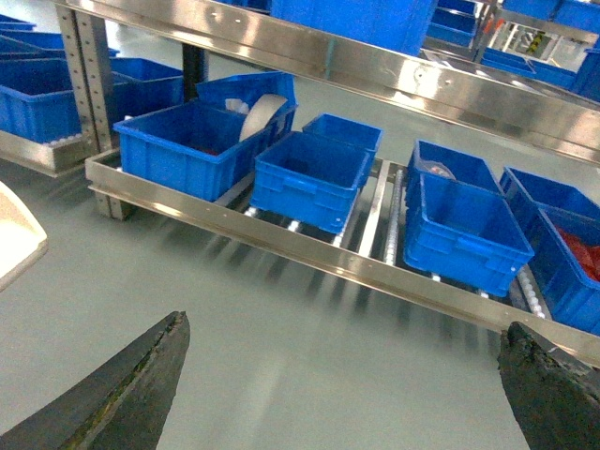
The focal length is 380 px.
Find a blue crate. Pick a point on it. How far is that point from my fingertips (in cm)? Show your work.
Where the fingertips would meet: pixel (338, 318), depth ≈ 10.1 cm
Blue crate: pixel (307, 182), depth ≈ 114.3 cm
Forward = object depth - fingertip depth = 114.3 - 10.1 = 104.2 cm
Right of the fingertips ≈ -0.4 cm
Down from the fingertips ≈ -17.7 cm
Distance = √(forward² + right² + down²) = √(104.2² + (-0.4)² + (-17.7)²) = 105.7 cm
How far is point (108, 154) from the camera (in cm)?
127.5
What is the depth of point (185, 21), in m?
0.859
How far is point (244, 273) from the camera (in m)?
1.483
